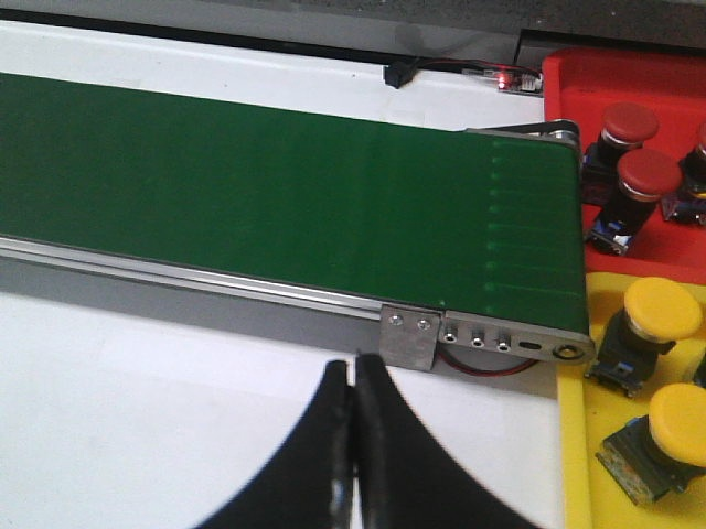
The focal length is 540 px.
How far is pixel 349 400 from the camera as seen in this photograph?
0.304 feet

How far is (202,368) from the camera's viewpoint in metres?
0.353

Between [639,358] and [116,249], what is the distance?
1.007 ft

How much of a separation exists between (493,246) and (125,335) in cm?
24.8

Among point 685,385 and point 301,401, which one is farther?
point 301,401

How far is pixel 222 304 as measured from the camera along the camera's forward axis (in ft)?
1.253

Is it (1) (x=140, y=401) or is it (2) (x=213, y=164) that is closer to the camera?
(1) (x=140, y=401)

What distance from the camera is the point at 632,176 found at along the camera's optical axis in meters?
0.345

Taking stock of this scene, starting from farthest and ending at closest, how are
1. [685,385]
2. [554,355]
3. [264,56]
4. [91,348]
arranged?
[264,56] → [91,348] → [554,355] → [685,385]

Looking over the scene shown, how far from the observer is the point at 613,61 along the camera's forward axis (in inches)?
19.52

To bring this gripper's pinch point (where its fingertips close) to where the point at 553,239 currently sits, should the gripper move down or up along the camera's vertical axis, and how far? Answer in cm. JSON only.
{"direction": "up", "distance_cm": 3.9}

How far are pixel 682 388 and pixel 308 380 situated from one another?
0.204 meters

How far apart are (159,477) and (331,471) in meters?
0.280

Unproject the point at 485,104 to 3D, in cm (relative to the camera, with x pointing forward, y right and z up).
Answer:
(51.2, 12.8, 13.9)

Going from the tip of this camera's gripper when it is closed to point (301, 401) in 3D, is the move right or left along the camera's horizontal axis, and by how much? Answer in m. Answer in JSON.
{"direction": "left", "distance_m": 0.033}

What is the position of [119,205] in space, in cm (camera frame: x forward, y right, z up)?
(34.5, -14.5, 2.9)

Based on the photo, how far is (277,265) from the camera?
0.315 m

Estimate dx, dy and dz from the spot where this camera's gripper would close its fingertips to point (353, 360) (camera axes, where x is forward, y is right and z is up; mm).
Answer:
(237, 0, -39)

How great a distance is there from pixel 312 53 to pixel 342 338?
33.3 cm

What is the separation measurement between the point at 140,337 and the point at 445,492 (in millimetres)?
339

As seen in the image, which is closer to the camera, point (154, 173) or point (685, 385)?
point (685, 385)

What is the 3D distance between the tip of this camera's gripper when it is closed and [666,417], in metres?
0.201

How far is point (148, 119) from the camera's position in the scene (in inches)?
15.58

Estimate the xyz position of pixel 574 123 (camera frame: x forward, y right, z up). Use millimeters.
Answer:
(384, 158, 90)

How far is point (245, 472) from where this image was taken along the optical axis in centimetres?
31.3

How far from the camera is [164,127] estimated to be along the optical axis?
0.390 m

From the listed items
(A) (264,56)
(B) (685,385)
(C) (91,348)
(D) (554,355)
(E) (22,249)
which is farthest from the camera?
(A) (264,56)
